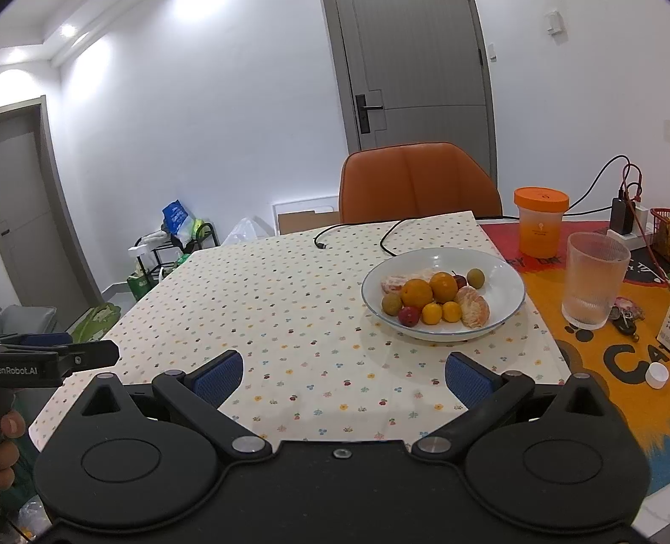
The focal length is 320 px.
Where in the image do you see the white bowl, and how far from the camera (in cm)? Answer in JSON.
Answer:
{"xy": [503, 273], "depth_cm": 38.5}

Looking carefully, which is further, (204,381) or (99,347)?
(99,347)

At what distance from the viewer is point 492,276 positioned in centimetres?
39.8

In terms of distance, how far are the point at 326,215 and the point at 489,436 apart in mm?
1885

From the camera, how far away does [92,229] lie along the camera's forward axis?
2.23 m

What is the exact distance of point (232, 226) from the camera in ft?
6.86

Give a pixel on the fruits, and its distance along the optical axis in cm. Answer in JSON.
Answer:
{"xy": [435, 301], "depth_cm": 38.6}

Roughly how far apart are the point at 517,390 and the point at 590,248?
37.2cm

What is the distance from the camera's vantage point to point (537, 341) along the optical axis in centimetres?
29.7

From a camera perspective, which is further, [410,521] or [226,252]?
[226,252]

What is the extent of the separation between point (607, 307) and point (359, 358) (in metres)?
0.31

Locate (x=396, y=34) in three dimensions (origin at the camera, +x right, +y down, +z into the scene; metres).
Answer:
(0.339, -1.358, 1.411)

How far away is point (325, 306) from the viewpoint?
1.453ft

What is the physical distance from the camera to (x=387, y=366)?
32.0 centimetres

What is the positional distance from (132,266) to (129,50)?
1.80 meters

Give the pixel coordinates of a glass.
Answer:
(596, 281)

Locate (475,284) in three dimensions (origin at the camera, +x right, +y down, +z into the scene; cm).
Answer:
(19.0, 1.6, 40.1)

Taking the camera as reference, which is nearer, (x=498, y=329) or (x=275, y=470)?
(x=275, y=470)

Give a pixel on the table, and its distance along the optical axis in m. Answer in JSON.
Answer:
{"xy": [290, 303], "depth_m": 0.471}

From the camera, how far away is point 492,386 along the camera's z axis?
0.09m

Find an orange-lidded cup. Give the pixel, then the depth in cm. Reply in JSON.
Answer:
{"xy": [541, 226], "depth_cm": 44.1}

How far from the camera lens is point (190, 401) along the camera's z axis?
7.0cm
